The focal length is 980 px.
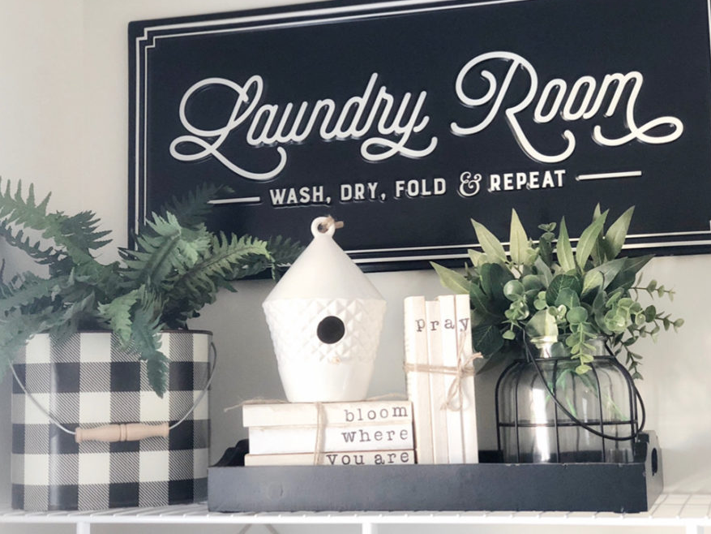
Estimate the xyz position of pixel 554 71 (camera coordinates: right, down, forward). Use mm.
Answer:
(301, -294, 1481)

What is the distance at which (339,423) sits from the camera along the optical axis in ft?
3.93

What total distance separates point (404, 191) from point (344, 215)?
0.10m

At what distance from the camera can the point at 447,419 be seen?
1.19 meters

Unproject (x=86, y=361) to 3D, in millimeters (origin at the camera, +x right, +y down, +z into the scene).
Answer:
(-350, 123, 1281)

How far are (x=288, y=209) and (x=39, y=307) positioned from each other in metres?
0.42

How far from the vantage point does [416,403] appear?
119 centimetres

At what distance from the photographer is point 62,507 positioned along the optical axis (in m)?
1.27

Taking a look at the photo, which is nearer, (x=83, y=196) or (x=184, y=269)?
(x=184, y=269)

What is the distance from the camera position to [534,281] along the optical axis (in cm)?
124

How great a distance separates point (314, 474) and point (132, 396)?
0.91 feet

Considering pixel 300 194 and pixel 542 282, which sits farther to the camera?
pixel 300 194

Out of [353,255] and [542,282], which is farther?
[353,255]

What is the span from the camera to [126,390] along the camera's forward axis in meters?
1.29

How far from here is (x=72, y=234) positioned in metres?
1.33

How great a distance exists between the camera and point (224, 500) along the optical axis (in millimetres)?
1198

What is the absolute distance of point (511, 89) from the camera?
1.50m

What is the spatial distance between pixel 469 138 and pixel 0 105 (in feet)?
2.31

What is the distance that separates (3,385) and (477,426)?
701 mm

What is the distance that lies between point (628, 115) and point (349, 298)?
522 millimetres

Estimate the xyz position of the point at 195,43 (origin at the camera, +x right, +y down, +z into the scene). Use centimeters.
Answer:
(-27, -37, 163)
